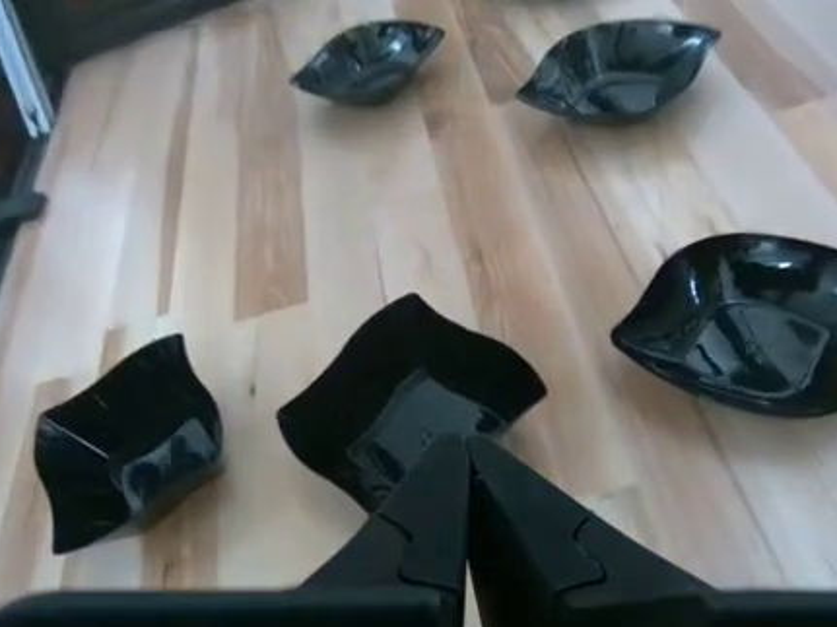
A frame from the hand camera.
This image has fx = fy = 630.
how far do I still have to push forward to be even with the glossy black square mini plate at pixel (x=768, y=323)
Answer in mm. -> The glossy black square mini plate at pixel (x=768, y=323) is 127 millimeters ahead.
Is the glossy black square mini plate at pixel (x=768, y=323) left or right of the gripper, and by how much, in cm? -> Best guess: 12 centimeters to the right.
